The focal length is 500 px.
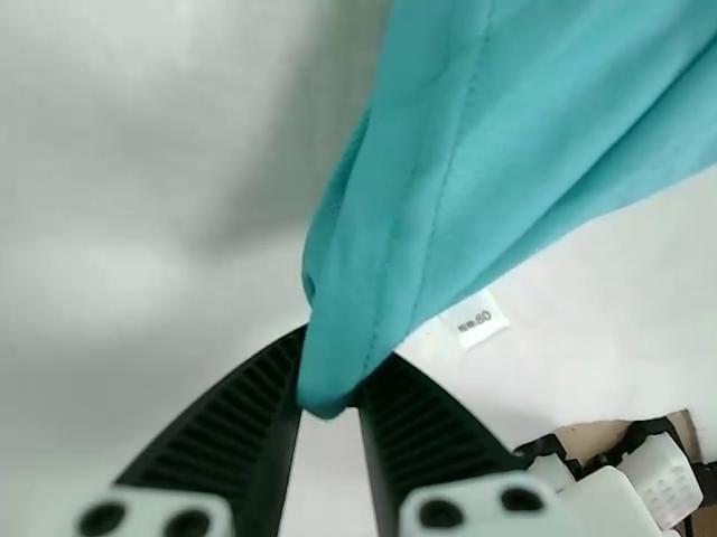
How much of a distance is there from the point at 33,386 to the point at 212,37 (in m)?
0.127

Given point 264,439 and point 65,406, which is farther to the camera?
point 65,406

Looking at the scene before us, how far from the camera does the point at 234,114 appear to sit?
0.129 metres

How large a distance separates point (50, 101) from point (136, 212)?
0.108 ft

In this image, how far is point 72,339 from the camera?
0.159 metres

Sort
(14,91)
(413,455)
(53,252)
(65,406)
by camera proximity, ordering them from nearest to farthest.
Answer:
(413,455) → (14,91) → (53,252) → (65,406)

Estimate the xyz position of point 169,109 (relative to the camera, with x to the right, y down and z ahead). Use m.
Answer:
(-0.047, -0.040, 0.126)

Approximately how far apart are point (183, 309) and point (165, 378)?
31mm

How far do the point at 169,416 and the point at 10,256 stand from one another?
0.253 feet

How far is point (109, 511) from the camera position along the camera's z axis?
7.2cm

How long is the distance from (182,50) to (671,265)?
0.572ft

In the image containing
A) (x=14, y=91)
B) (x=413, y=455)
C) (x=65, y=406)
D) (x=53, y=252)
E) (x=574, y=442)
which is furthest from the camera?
(x=574, y=442)

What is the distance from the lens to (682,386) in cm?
22.5

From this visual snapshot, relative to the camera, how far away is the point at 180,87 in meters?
0.124

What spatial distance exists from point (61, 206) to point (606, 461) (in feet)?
0.851

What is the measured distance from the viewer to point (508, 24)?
0.109 meters

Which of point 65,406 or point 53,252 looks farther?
point 65,406

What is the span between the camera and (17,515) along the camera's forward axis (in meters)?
0.201

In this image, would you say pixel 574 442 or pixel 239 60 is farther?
pixel 574 442

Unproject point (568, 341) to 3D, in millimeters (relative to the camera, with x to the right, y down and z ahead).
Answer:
(82, 29, 197)

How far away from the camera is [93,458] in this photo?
0.623ft

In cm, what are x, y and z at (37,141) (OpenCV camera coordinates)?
(-7.9, -3.1, 12.5)

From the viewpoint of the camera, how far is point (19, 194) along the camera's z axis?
13.1cm
